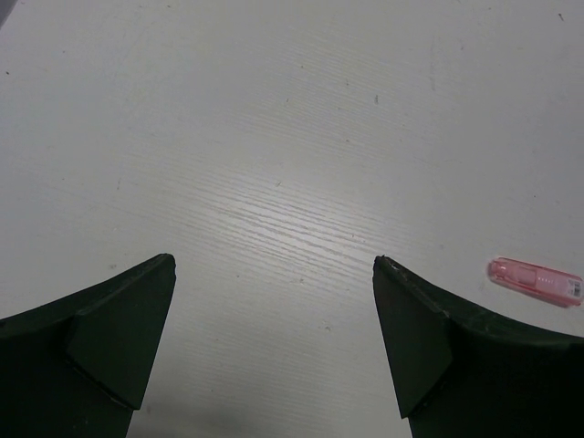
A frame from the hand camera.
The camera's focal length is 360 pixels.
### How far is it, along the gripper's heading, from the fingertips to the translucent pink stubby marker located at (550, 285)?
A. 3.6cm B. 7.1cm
B

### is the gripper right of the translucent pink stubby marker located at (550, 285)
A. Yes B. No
B

